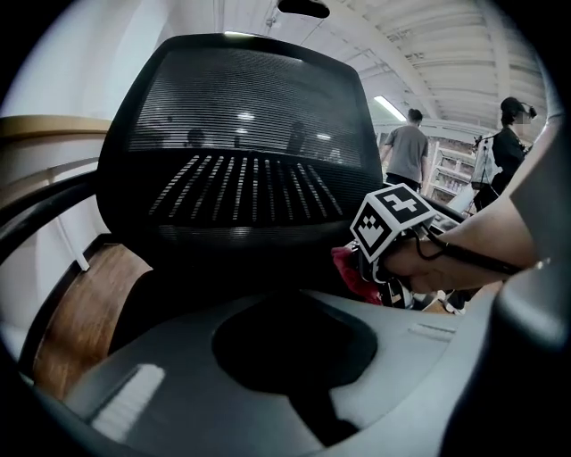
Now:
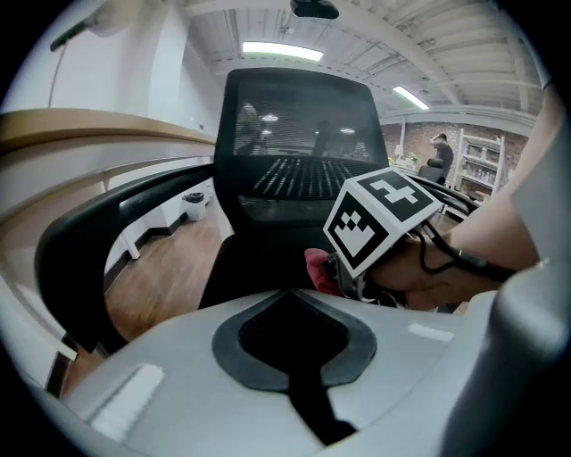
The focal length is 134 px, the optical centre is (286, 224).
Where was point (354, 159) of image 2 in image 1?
[334, 162]
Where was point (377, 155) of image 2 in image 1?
[366, 157]
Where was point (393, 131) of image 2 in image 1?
hidden
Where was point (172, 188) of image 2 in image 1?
moved
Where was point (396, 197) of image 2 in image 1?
moved
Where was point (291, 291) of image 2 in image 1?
on the gripper
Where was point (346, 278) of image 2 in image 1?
moved
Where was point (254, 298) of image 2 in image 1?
on the gripper
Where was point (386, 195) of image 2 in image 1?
moved
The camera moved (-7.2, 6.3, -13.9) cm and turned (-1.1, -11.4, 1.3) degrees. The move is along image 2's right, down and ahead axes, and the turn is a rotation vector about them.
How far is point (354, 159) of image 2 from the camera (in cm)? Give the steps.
Match in image 1: (334, 162)
Lens distortion: too large to triangulate
Depth by eye ≈ 33.8 cm
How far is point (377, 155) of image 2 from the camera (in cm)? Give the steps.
Match in image 1: (366, 157)
Lens distortion: too large to triangulate
Depth by eye ≈ 33.1 cm
